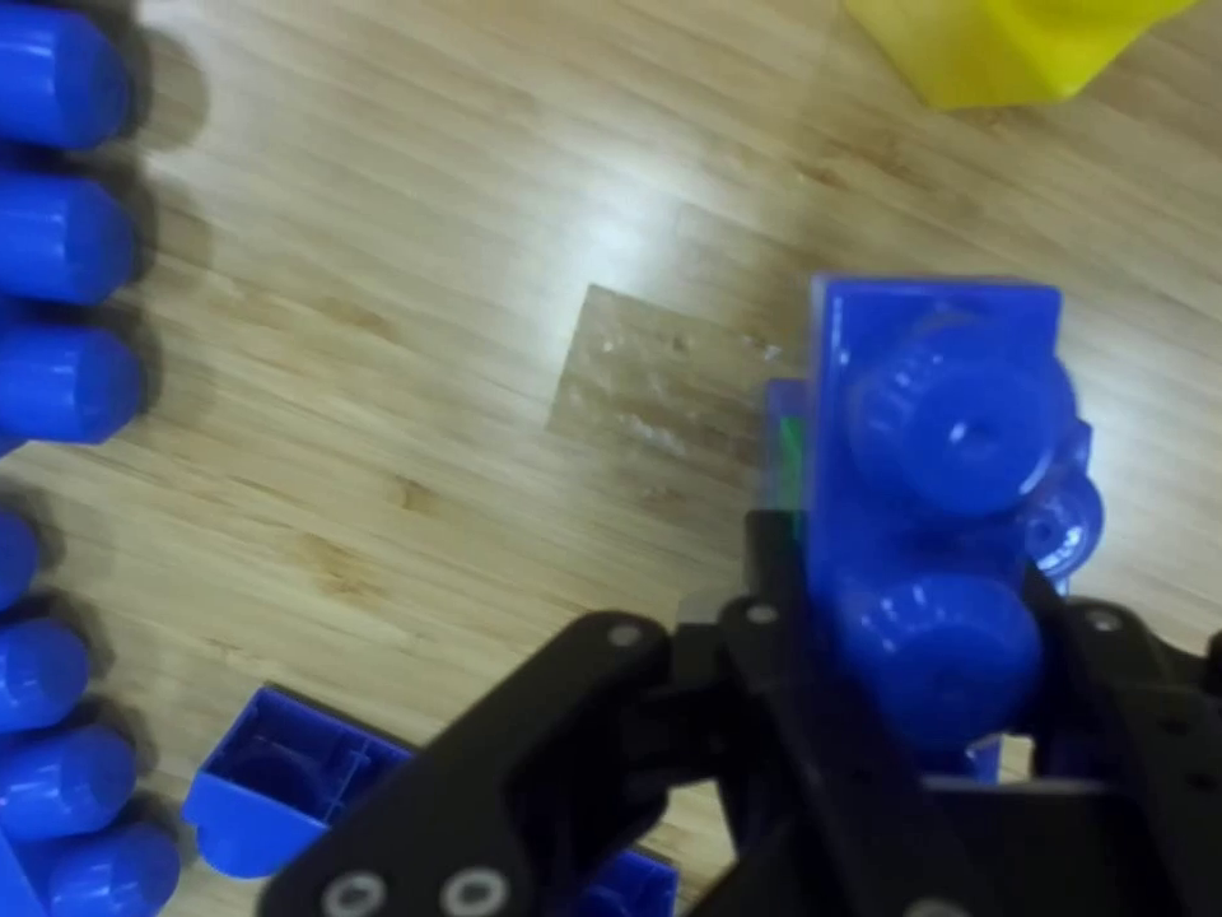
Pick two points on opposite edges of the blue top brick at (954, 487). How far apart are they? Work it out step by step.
True size ≈ 6.1 cm
Opposite edges: (947, 760), (960, 281)
Apparent size = √((960 − 947)² + (760 − 281)²) = 479 px
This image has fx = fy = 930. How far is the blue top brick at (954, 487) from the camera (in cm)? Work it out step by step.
Depth = focal length × true size ÷ apparent size = 930 × 6.1 ÷ 479 = 11.8 cm
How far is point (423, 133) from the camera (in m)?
0.20
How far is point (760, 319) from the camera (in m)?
0.22
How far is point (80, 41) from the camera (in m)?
0.18
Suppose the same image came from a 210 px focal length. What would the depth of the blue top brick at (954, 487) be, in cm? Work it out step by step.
Depth = focal length × true size ÷ apparent size = 210 × 6.1 ÷ 479 = 2.7 cm
